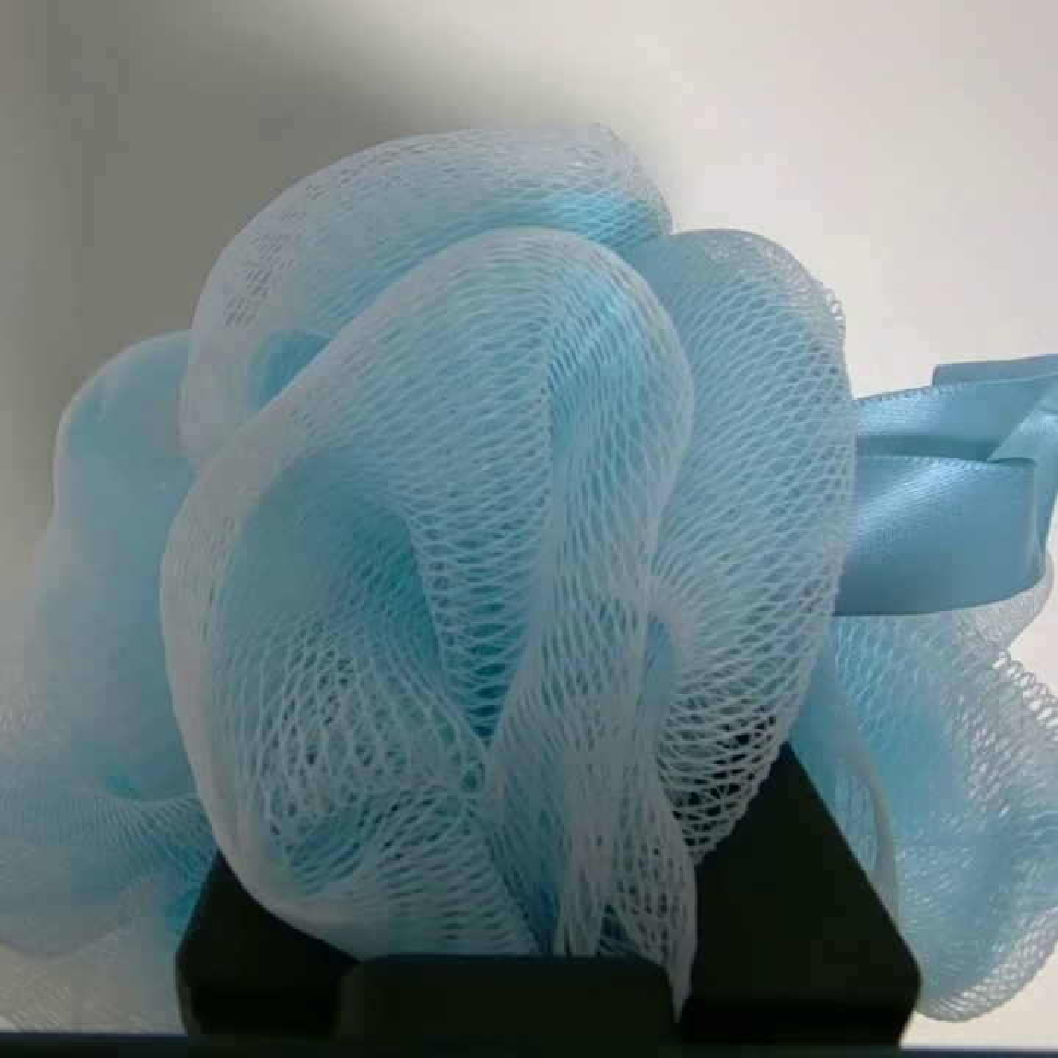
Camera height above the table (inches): 10
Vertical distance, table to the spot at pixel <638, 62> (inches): 0
